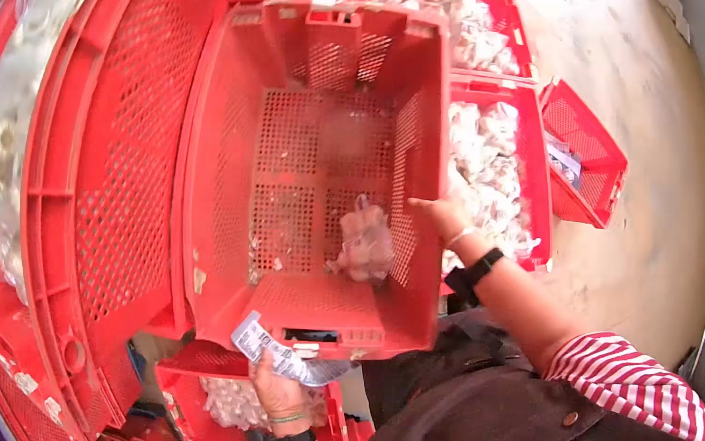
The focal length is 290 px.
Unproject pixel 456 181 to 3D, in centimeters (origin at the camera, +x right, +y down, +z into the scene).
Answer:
(29.8, -11.0, 79.0)

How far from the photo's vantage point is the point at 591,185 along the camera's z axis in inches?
42.09

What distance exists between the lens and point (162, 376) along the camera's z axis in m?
0.723

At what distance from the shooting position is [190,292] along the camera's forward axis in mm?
408

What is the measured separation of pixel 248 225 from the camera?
706 mm

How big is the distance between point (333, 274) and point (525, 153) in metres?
0.730

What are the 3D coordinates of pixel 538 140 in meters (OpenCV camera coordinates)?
(0.586, -0.256, 0.762)

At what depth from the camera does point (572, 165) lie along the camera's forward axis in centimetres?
110.9

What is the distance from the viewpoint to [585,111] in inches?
36.13

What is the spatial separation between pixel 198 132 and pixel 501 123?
0.793 metres

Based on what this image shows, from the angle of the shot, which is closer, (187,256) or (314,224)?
(187,256)

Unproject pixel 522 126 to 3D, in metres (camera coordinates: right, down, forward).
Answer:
(0.555, -0.312, 0.801)

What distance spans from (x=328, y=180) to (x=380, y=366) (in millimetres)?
475

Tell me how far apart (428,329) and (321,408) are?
71.6 cm

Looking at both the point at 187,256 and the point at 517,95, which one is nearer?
the point at 187,256

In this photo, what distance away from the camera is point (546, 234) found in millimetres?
771

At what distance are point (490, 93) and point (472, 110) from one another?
0.344 ft

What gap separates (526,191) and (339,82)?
0.691 m

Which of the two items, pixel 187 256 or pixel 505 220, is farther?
pixel 505 220

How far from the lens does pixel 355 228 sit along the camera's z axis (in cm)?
69.7

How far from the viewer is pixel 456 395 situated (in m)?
0.249
